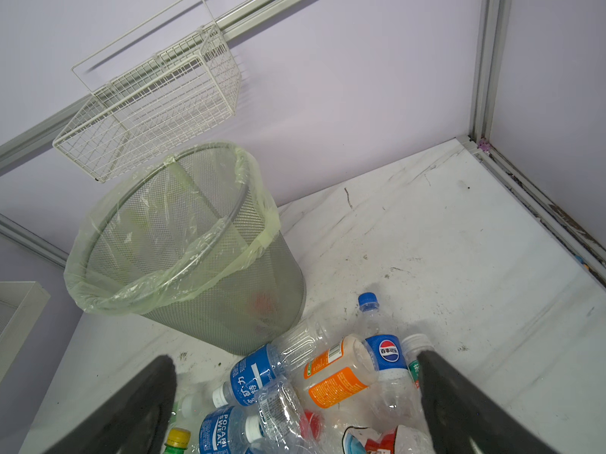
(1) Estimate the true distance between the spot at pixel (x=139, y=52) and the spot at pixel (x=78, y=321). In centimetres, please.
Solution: 74.6 centimetres
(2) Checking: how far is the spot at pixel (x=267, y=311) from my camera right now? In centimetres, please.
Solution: 40.8 centimetres
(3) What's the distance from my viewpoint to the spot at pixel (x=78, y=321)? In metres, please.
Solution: 0.746 metres
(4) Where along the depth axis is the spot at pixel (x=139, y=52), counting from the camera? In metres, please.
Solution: 0.425 metres
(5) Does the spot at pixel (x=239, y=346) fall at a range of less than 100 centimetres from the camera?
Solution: yes
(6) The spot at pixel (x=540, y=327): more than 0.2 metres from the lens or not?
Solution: yes
